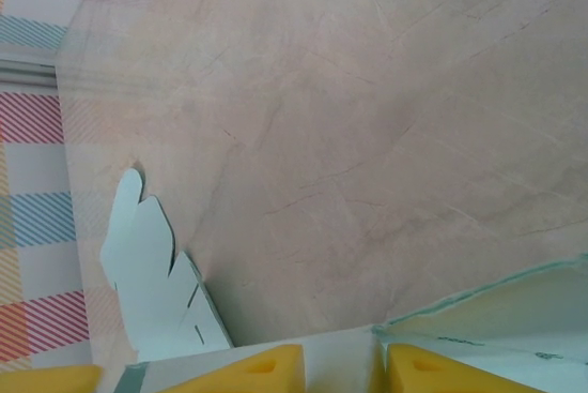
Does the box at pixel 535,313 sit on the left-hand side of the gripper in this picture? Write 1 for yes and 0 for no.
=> 0
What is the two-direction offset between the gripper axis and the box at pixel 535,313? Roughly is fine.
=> 7 cm right; 3 cm down.
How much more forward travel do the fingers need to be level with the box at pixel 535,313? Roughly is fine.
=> Roughly 5 cm.
